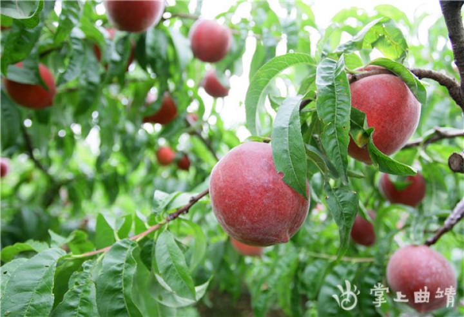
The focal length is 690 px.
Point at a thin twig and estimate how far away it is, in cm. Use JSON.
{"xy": [156, 225], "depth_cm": 58.0}
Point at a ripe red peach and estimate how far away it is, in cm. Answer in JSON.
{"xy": [254, 197], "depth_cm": 50.4}
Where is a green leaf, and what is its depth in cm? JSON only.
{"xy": [334, 111], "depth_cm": 48.0}
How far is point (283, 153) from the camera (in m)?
0.48
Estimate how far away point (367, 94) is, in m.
0.52
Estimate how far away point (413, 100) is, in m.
0.53
